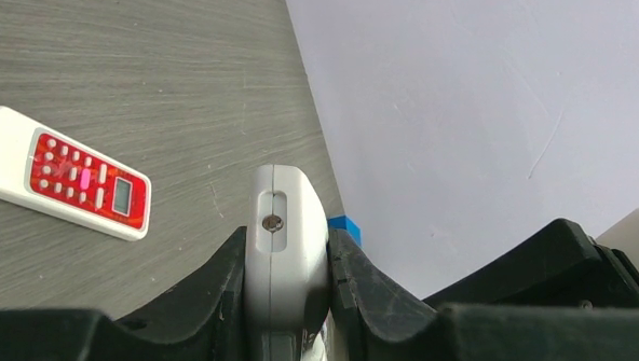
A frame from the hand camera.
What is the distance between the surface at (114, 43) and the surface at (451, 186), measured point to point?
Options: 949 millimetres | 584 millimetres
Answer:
584 millimetres
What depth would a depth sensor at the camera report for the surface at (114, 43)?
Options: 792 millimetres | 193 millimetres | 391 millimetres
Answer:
391 millimetres
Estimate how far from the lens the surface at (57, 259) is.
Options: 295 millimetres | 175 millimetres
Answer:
295 millimetres
